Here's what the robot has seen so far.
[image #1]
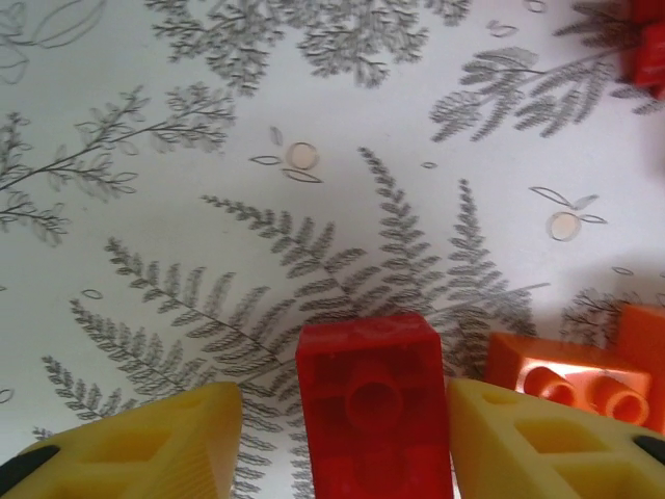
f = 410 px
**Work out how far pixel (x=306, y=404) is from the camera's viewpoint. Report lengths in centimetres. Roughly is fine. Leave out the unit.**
9

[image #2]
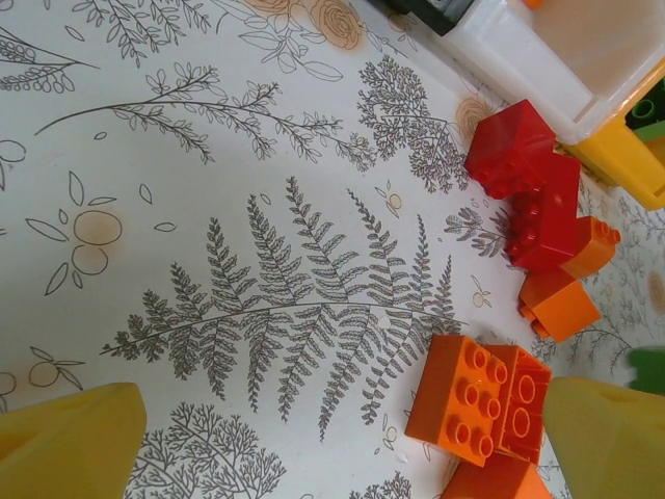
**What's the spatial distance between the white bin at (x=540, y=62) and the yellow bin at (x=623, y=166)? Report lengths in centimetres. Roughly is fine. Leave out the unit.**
12

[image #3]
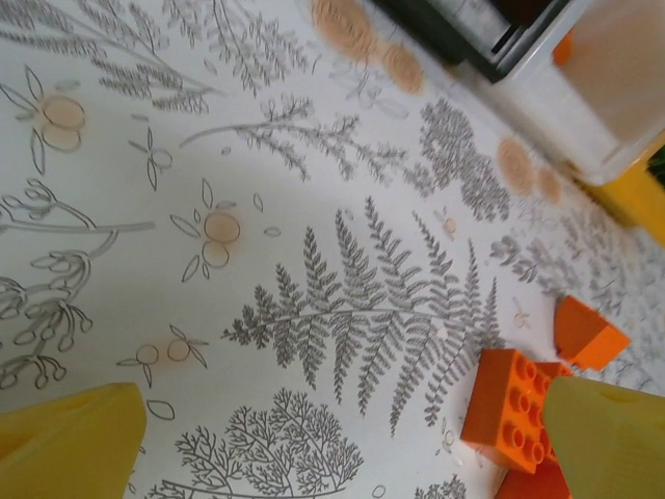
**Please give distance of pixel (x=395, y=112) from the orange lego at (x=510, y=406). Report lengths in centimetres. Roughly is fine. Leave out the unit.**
15

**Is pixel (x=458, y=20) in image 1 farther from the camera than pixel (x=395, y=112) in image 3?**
no

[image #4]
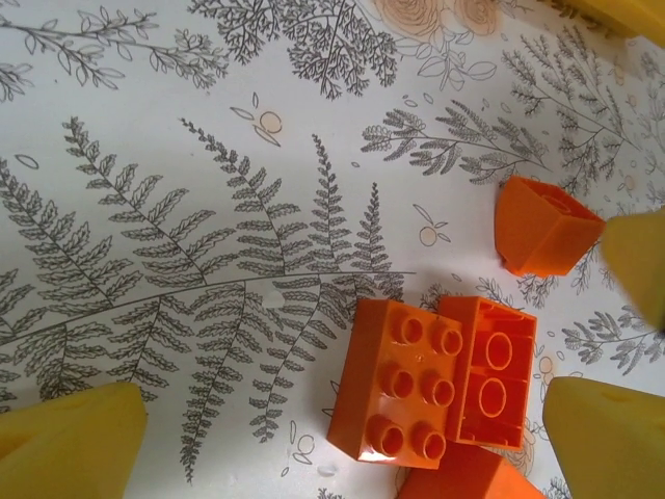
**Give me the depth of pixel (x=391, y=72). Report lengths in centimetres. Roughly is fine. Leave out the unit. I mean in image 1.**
11

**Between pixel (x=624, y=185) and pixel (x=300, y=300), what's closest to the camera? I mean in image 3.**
pixel (x=300, y=300)

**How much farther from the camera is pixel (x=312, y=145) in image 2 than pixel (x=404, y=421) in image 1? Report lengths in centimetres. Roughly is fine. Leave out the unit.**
8

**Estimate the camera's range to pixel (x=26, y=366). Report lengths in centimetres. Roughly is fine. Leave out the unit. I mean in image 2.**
11

